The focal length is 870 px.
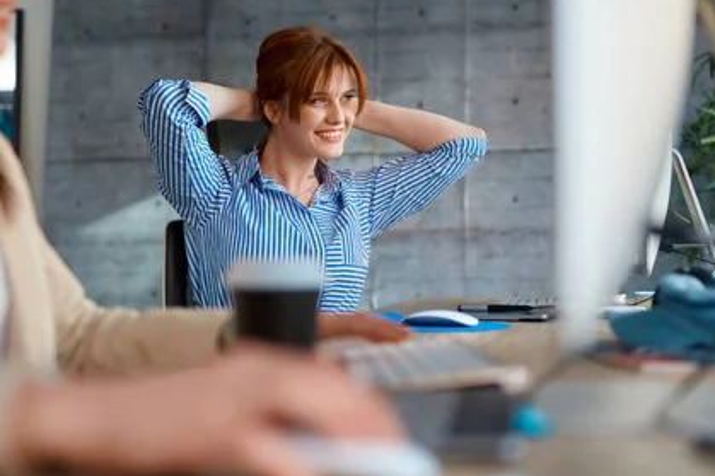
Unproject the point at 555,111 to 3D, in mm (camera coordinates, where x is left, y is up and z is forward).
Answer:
(-108, 69, 485)

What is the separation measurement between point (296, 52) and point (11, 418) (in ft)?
6.78

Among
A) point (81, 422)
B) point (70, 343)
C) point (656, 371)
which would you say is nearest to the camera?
point (81, 422)

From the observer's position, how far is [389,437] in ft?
1.56

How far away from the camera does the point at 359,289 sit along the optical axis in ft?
7.72

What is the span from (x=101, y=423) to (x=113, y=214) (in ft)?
16.7

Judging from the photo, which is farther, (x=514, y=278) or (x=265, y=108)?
(x=514, y=278)

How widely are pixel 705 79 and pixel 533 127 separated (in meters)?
0.92

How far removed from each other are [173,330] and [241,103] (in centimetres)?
157

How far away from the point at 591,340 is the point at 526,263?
445cm

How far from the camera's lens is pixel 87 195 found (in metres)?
5.37

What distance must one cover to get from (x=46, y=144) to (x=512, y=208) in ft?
9.56

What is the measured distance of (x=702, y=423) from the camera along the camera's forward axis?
0.63 meters

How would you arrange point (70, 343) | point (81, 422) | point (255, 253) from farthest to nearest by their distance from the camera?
point (255, 253) → point (70, 343) → point (81, 422)

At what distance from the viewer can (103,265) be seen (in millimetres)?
5320

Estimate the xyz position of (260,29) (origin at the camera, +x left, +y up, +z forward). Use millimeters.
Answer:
(582, 1244, 5226)

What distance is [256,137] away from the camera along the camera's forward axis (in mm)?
2652

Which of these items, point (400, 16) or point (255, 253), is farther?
point (400, 16)

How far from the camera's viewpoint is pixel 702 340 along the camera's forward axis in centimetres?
96

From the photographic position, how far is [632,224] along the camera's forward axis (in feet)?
1.76

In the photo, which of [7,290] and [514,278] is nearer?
[7,290]

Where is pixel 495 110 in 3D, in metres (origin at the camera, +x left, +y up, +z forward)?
(-0.77, 0.71, 4.93)

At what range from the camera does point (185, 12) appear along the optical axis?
5340 millimetres
